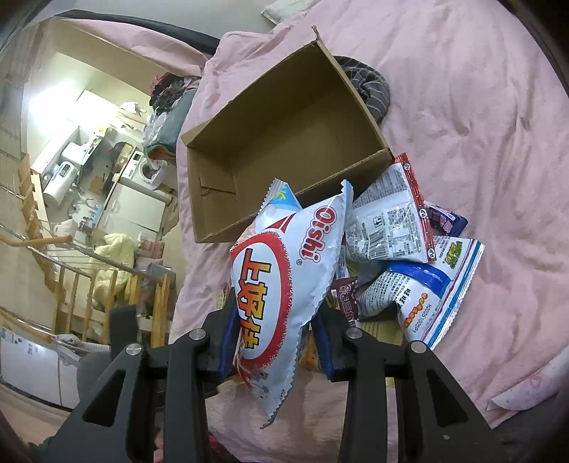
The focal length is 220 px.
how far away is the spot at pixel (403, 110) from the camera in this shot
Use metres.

~0.233 m

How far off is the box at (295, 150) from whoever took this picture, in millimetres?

~323 mm

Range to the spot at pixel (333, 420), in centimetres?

~15.6 cm

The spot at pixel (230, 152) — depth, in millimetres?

~399 mm

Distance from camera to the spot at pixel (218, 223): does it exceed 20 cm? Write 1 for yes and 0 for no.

1

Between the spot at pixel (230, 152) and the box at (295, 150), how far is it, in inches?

~5.6 in

